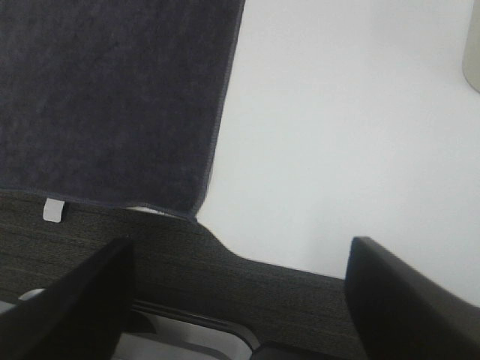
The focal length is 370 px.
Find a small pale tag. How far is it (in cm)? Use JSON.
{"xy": [52, 210], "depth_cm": 114.3}
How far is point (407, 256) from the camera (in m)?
0.318
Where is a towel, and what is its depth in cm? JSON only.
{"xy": [112, 90], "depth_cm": 39.0}
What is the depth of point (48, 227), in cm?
113.7
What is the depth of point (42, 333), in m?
0.068
